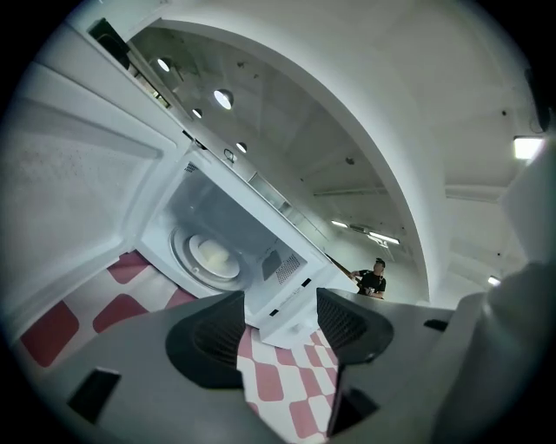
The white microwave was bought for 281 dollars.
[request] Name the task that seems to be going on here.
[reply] Moving dishware into or out of a microwave
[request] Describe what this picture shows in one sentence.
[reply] A fisheye view from a gripper shows an open white microwave with pale round dishware inside, on a red and white checkered surface, with a person in dark clothing in the background.
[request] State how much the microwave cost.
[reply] 281 dollars
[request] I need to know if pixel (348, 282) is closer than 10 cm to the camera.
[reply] No
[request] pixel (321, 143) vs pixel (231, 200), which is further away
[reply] pixel (321, 143)
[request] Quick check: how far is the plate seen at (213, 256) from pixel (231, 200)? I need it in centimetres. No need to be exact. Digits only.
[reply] 21
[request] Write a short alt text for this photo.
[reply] Gripper facing an open white microwave
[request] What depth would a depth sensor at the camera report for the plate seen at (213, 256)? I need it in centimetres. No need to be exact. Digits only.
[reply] 30
